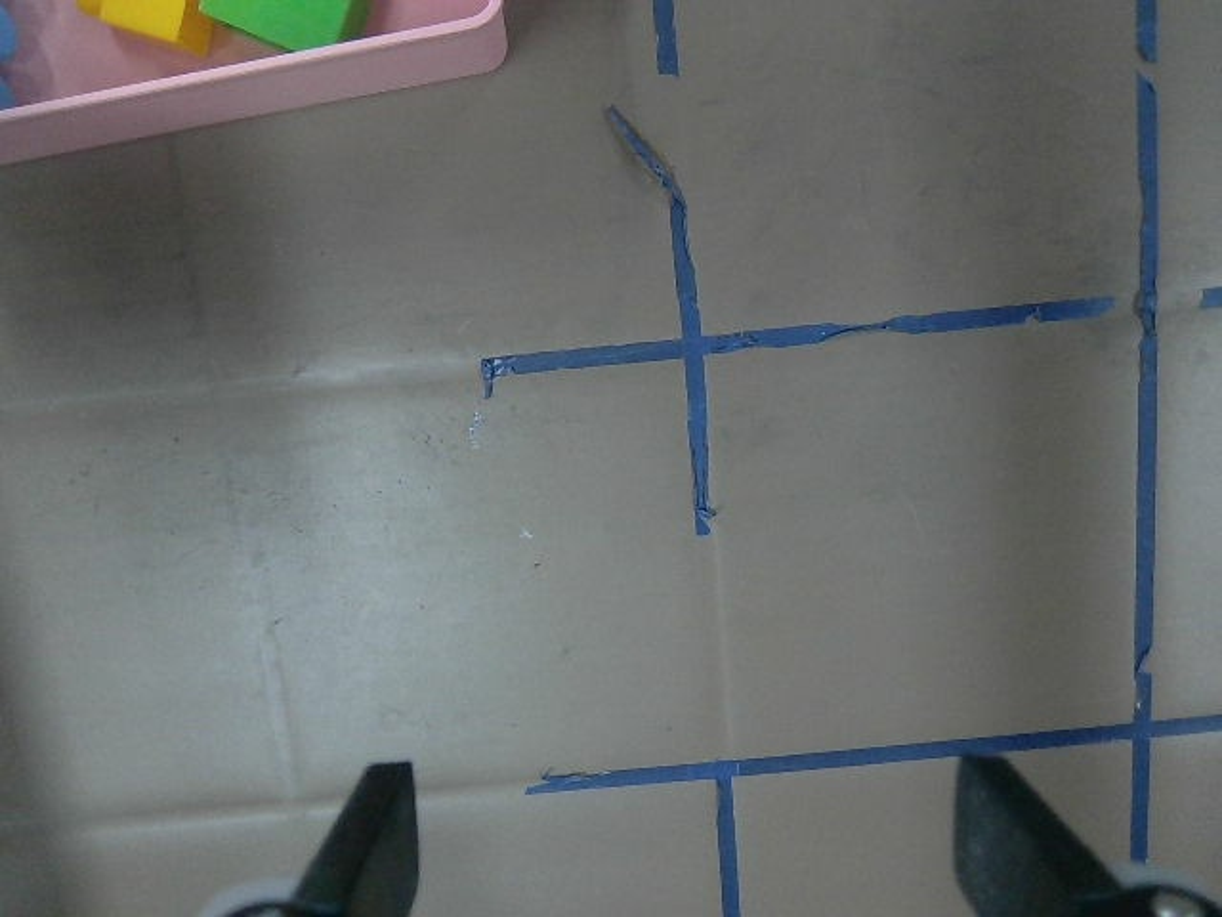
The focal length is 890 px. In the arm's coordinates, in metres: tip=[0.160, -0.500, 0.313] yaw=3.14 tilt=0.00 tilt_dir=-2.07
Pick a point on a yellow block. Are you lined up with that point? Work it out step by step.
Yellow block: pixel (163, 27)
Where the gripper would land: (638, 501)
Offset right in the image ≈ -0.217 m
Offset up in the image ≈ 0.235 m
Image right, in the arm's axes = (cos(yaw), sin(yaw)) = (cos(3.14), sin(3.14)) = (-1.000, 0.002)
Image up, in the arm's axes = (-sin(yaw), cos(yaw)) = (-0.002, -1.000)
Move = offset right × image right + offset up × image up = -0.217 × (-1.000, 0.002) + 0.235 × (-0.002, -1.000) = (0.217, -0.235) m
Goal = tip + move = (0.160, -0.500) + (0.217, -0.235) = (0.377, -0.735) m
Distance to move = √(0.217² + (-0.235)²) = 0.320 m
Lined up (within 0.02 m)? 0.320 ≥ 0.02, so no
